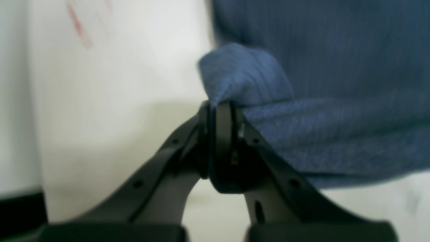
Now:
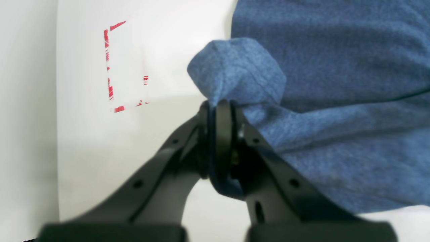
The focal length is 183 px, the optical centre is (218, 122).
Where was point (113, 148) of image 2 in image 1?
[89, 83]
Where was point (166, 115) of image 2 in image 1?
[137, 42]
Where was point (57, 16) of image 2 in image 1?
out of view
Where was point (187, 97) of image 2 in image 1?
[157, 21]
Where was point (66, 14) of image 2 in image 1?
out of view
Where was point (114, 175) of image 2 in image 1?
[91, 108]
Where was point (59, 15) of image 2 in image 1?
out of view
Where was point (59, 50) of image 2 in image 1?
out of view
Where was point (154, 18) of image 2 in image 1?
out of view
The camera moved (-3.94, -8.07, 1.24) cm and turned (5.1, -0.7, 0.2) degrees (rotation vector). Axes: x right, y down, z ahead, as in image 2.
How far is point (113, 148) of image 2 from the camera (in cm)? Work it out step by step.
In image 1: (89, 83)
Lens distortion: small
With the camera's turn undone = (89, 83) rotated by (-5.1, 0.7, -0.2) degrees = (94, 100)
Parallax in y = 100 − 148 = -48 px
Pixels from centre = 100 − 122 = -22 px
Depth = (focal length × move down − pixels from centre × move ahead) / parallax = (183 × (-8.07) − (-22) × 1.24) / (-48) = (-1476.81 − (-27.28)) / (-48) = -1449.53 / (-48) = 30.2 cm
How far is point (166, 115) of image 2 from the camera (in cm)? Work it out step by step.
In image 1: (137, 42)
Lens distortion: small
With the camera's turn undone = (137, 42) rotated by (-5.1, 0.7, -0.2) degrees = (142, 61)
Parallax in y = 61 − 115 = -54 px
Pixels from centre = 61 − 122 = -61 px
Depth = (focal length × move down − pixels from centre × move ahead) / parallax = (183 × (-8.07) − (-61) × 1.24) / (-54) = (-1476.81 − (-75.64)) / (-54) = -1401.17 / (-54) = 25.9 cm
